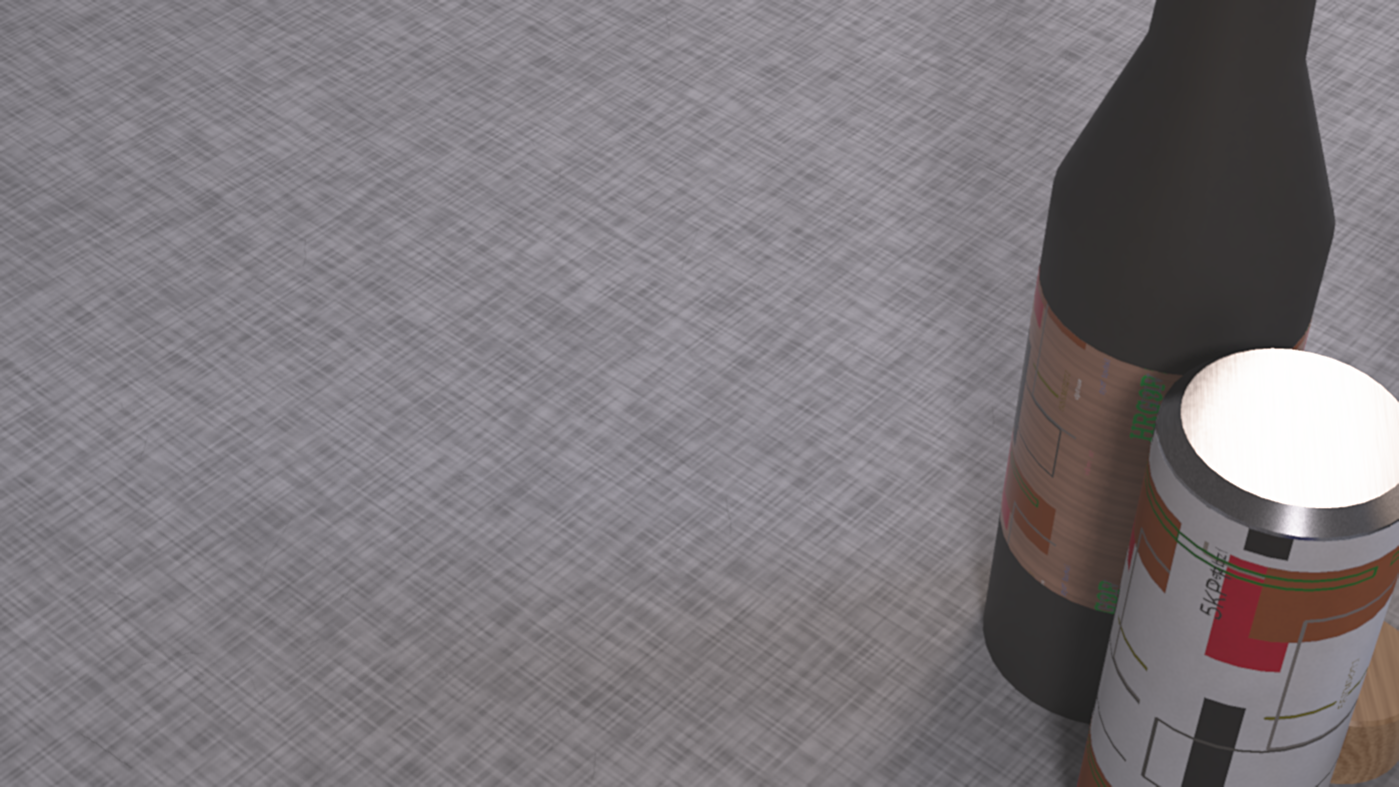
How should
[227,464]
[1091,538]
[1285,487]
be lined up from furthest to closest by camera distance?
[227,464] > [1091,538] > [1285,487]

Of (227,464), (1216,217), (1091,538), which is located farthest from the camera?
(227,464)

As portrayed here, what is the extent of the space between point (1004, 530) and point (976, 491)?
0.07 meters

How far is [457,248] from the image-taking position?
70.2cm

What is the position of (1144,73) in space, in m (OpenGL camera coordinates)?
(0.090, 0.065, -0.474)

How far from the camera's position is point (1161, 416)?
46.2 cm

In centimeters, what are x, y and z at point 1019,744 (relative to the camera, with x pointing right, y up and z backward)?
(7.7, -8.5, -56.7)

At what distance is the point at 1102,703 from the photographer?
50.9cm

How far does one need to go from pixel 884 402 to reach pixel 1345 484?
22.4cm

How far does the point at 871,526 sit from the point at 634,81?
213 millimetres

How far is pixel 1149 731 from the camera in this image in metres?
0.49

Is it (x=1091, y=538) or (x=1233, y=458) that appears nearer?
(x=1233, y=458)

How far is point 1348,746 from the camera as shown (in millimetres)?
550

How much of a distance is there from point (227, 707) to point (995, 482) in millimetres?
212

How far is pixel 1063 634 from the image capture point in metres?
0.56

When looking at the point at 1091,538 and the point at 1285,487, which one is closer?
the point at 1285,487

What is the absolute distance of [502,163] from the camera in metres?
0.73

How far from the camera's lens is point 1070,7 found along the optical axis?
809 millimetres

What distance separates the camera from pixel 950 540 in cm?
61.7

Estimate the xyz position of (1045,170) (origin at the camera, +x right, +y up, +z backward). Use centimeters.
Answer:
(10.9, 7.0, -73.9)

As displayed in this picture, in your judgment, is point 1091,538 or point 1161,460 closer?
point 1161,460

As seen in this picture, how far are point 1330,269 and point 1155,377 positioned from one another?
0.23m
